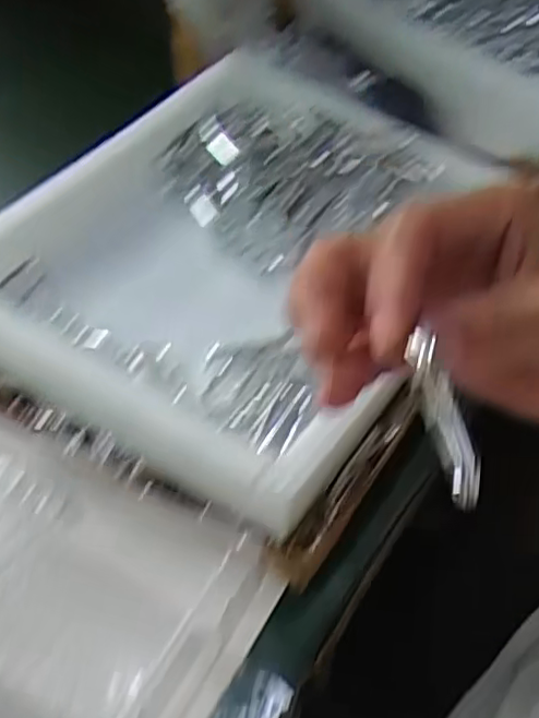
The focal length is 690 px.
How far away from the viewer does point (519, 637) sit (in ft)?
1.56

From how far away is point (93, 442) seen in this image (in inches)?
16.56

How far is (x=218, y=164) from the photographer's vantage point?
556 millimetres

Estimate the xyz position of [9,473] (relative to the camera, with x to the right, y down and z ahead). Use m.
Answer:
(-0.145, 0.064, 0.378)

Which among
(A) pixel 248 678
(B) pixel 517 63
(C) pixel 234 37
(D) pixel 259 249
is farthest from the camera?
(C) pixel 234 37

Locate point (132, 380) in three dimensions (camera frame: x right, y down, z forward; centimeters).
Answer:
(-8.2, 1.4, 41.4)

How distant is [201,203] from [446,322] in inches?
13.65

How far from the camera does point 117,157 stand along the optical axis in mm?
521

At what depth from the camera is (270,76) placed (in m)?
0.62

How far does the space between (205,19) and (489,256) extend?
51.6 centimetres

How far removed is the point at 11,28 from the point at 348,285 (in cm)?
75.8

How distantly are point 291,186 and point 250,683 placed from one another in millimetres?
362

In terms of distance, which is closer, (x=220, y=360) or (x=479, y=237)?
(x=479, y=237)

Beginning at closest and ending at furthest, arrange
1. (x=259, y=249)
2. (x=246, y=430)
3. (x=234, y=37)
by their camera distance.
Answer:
1. (x=246, y=430)
2. (x=259, y=249)
3. (x=234, y=37)

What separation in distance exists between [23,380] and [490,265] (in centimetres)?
30.2

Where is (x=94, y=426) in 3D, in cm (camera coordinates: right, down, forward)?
(-10.8, 4.2, 42.4)

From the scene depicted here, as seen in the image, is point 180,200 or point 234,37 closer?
point 180,200

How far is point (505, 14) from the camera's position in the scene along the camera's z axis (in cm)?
64.5

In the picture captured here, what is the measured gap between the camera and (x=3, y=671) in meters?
0.30

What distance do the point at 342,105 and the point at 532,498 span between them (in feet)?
1.17

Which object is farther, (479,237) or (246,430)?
(246,430)

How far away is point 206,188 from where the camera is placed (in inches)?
21.57

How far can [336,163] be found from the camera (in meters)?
0.56
